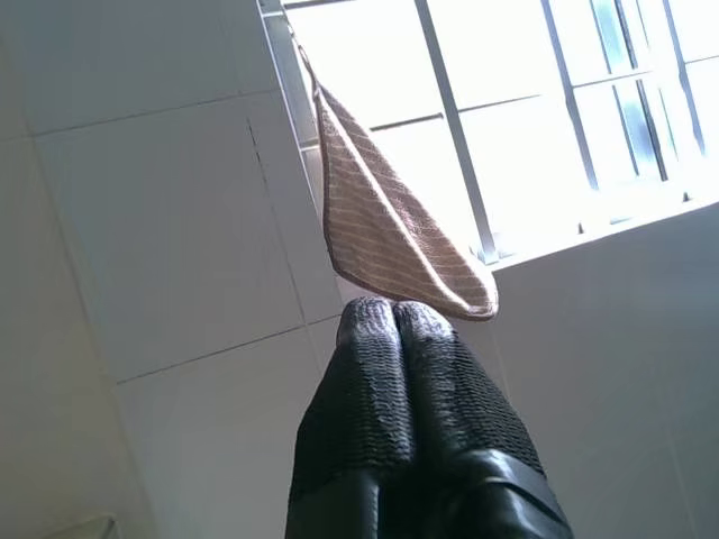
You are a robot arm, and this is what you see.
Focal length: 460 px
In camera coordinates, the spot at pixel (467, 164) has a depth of 558 mm.
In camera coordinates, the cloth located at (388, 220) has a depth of 475 mm.
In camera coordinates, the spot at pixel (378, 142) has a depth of 518 mm.
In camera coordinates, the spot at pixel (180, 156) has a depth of 445 mm.
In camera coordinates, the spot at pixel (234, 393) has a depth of 453 mm.
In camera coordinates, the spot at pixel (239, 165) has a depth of 452 mm.
